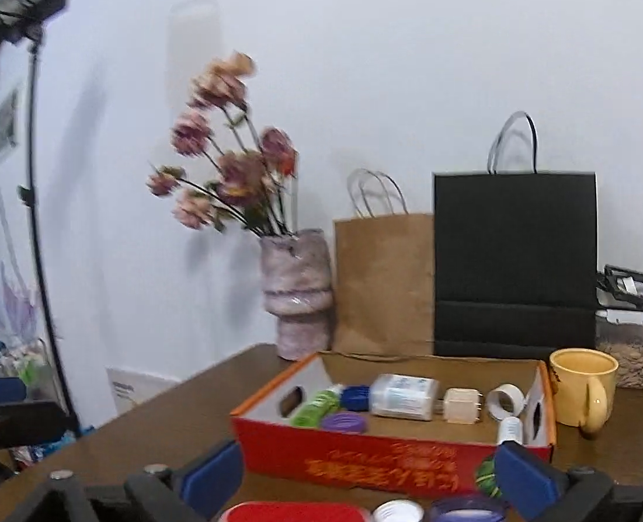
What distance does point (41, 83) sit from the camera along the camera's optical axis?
1.485 m

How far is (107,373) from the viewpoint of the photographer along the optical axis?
4.650ft

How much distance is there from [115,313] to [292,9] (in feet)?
3.437

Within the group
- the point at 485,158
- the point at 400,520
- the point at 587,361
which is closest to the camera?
the point at 400,520

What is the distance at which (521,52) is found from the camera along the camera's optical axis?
2.107 feet

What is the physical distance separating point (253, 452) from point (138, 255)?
0.935 m

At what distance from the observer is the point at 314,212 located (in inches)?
35.07

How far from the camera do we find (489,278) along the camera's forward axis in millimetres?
620

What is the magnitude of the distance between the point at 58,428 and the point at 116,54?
1.389 meters

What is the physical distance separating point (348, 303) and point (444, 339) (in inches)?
8.29

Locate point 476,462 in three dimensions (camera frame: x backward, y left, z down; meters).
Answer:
(-0.335, -0.136, 0.175)

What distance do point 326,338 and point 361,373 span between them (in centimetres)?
23.0

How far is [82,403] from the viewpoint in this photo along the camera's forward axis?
158.9 cm

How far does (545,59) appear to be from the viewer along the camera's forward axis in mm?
624

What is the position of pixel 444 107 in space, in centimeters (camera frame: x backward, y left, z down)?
(-72.9, -21.1, -28.4)

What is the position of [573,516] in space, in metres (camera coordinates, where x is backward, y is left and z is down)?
(-0.058, -0.045, 0.044)

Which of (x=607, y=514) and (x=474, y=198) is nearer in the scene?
(x=607, y=514)

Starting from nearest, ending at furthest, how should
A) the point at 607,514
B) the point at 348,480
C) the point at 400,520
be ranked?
the point at 607,514 → the point at 400,520 → the point at 348,480

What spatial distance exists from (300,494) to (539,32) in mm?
794

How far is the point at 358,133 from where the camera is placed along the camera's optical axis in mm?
819

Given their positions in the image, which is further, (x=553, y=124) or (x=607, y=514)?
(x=553, y=124)

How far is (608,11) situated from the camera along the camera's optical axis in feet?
1.792

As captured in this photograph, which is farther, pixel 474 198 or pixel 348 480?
pixel 474 198
